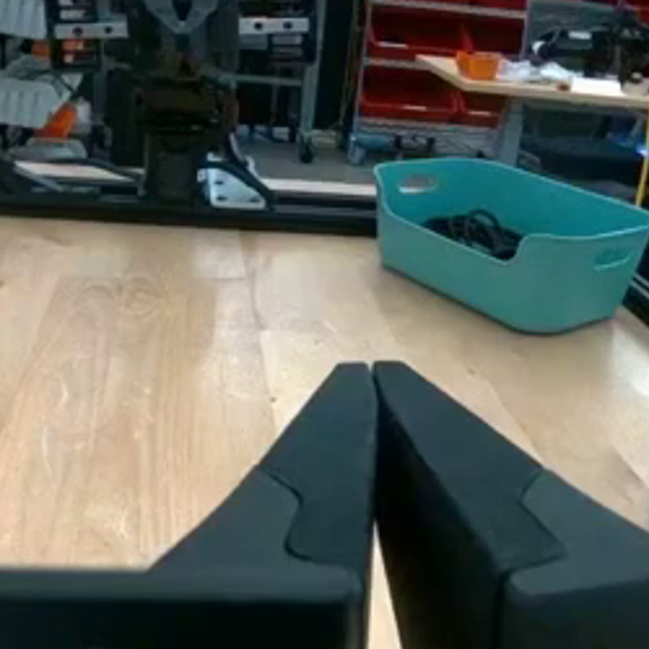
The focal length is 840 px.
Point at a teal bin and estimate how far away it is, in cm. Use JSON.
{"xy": [549, 289], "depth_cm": 56.7}
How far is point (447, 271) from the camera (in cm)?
61.8
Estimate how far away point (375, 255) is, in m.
0.71
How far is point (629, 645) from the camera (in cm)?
4.0
